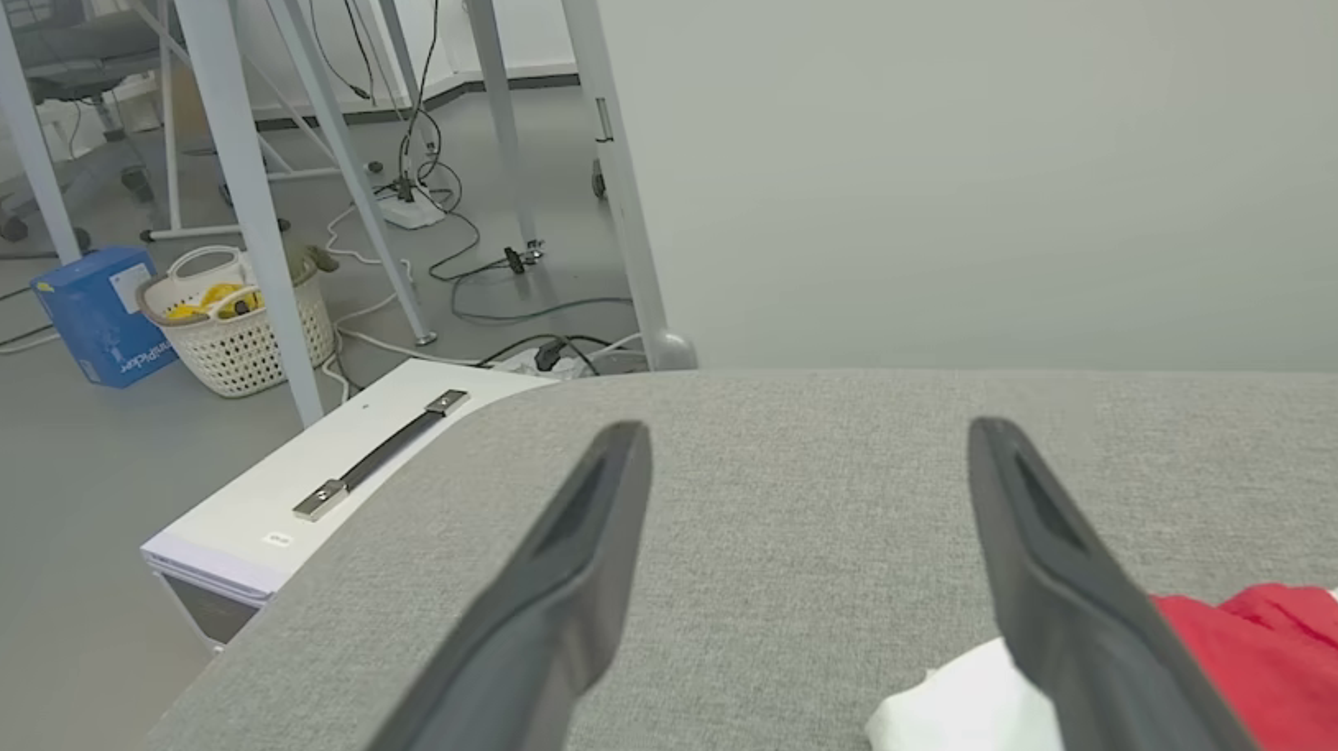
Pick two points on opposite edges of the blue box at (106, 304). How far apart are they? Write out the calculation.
True size ≈ 20.4 cm
Edges: (84, 259), (142, 375)
Size in the image = √((142 − 84)² + (375 − 259)²) = 130 px
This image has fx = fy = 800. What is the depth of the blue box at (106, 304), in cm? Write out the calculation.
Depth = focal length × true size ÷ size in the image = 800 × 20.4 ÷ 130 = 125.5 cm
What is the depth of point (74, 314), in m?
1.254
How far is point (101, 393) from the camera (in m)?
1.348
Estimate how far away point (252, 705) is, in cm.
29.2
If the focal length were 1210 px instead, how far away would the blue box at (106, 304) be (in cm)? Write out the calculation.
Depth = focal length × true size ÷ size in the image = 1210 × 20.4 ÷ 130 = 189.9 cm
